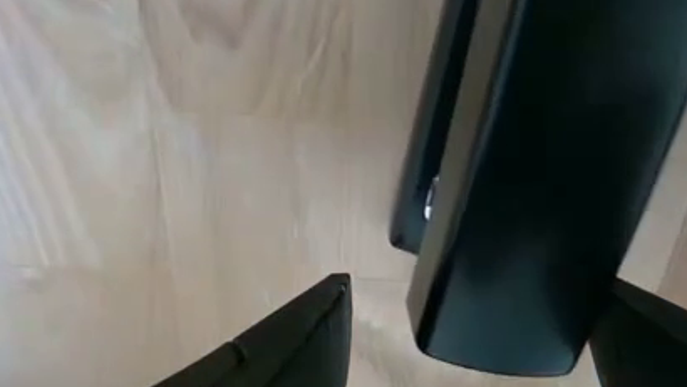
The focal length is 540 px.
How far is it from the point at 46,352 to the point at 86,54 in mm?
99

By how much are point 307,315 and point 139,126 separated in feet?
0.26

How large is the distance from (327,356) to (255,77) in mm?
72

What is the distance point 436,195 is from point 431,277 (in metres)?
0.01

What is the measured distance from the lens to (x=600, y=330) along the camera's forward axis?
0.305ft

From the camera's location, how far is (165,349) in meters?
0.18

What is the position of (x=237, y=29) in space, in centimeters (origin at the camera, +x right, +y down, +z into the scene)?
(-2.4, -3.7, 12.7)

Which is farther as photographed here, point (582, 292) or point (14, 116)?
point (14, 116)

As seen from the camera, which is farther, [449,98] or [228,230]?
[228,230]

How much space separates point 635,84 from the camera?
0.07 metres

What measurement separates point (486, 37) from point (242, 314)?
11.9 centimetres

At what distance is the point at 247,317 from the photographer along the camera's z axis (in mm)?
168

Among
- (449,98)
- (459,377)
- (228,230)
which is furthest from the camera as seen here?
(459,377)

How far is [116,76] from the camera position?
0.14 metres

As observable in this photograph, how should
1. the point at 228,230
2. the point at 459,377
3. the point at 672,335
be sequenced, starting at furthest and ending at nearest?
the point at 459,377 > the point at 228,230 > the point at 672,335

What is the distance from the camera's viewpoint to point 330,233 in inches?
5.95

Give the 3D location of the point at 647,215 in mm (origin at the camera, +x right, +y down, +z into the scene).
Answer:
(84, 6, 141)

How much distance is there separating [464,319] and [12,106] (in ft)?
0.39

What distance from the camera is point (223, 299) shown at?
16.5 centimetres

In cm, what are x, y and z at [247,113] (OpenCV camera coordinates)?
(-2.3, -2.0, 13.7)

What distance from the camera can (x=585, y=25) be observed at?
0.07m

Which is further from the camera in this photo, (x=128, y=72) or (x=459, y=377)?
(x=459, y=377)

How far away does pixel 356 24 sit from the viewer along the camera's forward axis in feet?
0.41
